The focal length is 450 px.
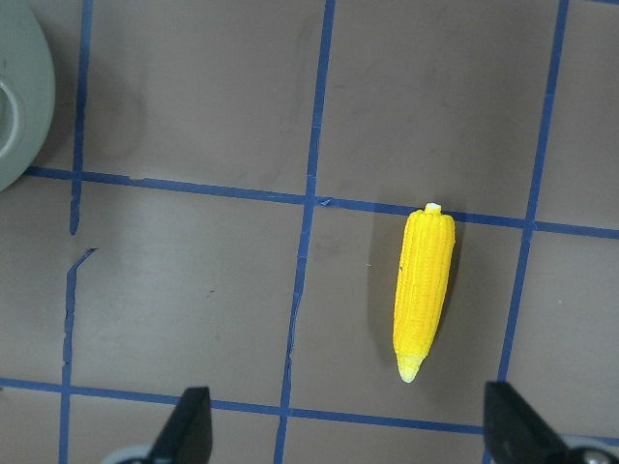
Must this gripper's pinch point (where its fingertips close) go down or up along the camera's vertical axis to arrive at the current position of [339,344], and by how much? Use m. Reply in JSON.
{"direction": "down", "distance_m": 0.065}

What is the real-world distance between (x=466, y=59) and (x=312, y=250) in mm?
252

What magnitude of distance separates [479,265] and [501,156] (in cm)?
11.8

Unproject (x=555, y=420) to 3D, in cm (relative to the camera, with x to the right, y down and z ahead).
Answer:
(27.9, 21.4, 51.0)

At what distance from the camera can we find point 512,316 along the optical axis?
0.493 m

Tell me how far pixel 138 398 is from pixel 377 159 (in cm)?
37.1

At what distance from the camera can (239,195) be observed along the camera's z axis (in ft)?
1.551

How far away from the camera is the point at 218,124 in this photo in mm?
463

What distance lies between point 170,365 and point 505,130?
439mm

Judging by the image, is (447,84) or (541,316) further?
(541,316)

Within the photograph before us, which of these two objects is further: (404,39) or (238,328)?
(238,328)

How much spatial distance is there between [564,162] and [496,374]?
0.792 ft

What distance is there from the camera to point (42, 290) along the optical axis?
0.484 m

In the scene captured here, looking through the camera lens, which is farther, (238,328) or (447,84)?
(238,328)

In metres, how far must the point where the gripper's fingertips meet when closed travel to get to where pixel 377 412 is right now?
0.380

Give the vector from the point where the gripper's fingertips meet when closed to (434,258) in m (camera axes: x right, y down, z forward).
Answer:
(0.108, -0.034, 0.275)

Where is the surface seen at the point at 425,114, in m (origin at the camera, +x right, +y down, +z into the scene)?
(0.118, -0.123, 0.463)

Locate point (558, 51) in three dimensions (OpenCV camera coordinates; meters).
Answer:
(0.253, -0.186, 0.456)

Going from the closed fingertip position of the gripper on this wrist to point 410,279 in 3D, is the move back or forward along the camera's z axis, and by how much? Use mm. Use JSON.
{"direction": "forward", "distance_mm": 284}

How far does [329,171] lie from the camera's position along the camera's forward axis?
1.542ft

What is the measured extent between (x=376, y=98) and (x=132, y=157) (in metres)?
0.259

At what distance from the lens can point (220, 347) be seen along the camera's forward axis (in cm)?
49.4

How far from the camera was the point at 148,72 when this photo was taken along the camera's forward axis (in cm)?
45.5

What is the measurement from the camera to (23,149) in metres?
0.406

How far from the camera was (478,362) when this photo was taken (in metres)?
0.499
